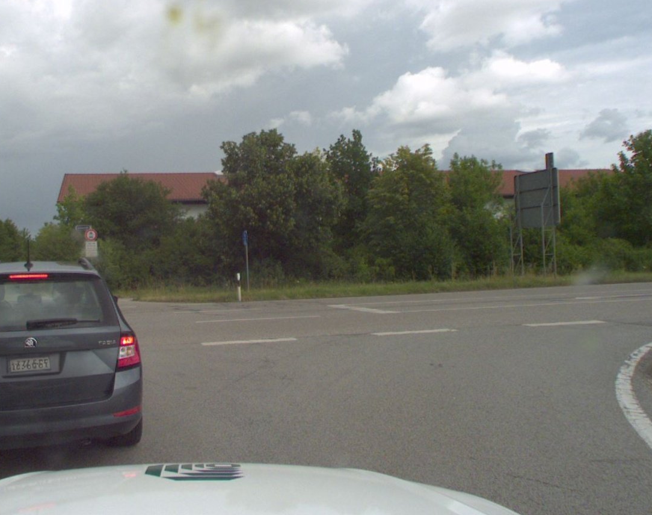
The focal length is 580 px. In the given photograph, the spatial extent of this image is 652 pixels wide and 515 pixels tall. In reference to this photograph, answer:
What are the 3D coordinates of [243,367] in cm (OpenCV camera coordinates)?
(-109, 141, 757)

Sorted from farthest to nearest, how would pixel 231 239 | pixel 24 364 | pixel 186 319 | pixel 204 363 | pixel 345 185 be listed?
1. pixel 345 185
2. pixel 231 239
3. pixel 186 319
4. pixel 204 363
5. pixel 24 364

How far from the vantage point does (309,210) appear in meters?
30.5

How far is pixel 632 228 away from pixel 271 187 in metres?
24.7

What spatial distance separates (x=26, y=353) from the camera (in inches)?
133

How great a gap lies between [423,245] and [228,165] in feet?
36.2

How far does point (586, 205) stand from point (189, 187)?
29.3m

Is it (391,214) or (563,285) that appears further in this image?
(391,214)

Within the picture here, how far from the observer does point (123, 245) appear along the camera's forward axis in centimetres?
3076

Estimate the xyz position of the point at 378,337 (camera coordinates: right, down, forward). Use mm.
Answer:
(766, 1297, 10111)

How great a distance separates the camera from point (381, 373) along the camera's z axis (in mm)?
7316

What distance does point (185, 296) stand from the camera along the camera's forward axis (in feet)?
77.1

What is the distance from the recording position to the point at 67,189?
45587 mm

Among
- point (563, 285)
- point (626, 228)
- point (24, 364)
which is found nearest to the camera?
point (24, 364)

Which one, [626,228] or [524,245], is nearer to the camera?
[524,245]

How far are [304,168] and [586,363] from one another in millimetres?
22947

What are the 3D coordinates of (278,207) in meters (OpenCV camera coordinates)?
(-2.42, -2.41, 28.63)

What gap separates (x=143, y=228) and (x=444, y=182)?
18.7 metres

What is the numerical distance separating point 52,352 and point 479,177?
1561 inches

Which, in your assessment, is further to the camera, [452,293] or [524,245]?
[524,245]

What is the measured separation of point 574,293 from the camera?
21.2 m

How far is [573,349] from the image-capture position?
9.12 meters

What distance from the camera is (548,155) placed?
27.4 meters
